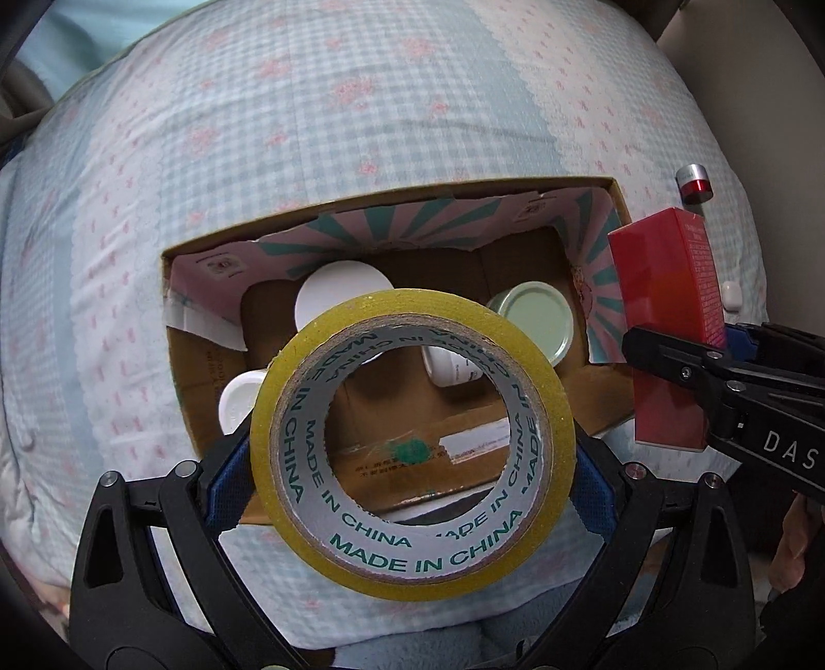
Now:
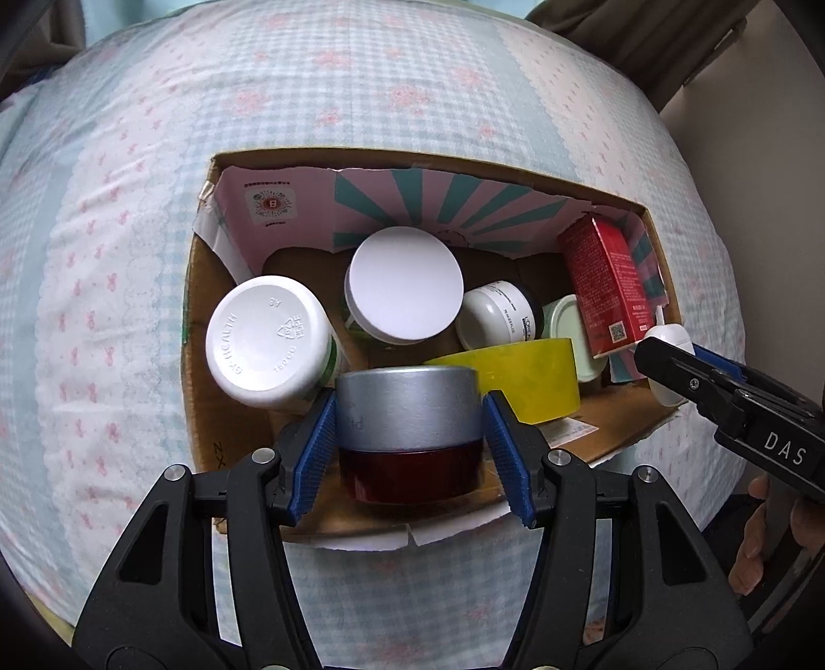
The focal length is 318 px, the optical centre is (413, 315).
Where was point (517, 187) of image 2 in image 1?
[437, 201]
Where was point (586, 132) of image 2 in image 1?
[563, 79]
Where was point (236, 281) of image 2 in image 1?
[212, 339]
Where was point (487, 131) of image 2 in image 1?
[439, 107]
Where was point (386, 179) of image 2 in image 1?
[303, 231]
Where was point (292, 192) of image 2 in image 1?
[234, 256]
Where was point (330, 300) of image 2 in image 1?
hidden
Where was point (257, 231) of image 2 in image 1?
[223, 284]
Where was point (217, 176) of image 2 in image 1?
[169, 269]
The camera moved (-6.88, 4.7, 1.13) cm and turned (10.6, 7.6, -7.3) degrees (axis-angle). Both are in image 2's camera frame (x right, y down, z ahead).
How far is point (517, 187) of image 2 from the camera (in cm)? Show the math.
In image 1: (437, 201)
Lens distortion: too large to triangulate
Depth by eye ≈ 17.9 cm
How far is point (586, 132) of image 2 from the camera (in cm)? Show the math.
In image 1: (563, 79)
Lens distortion: too large to triangulate
Depth by eye ≈ 35.9 cm
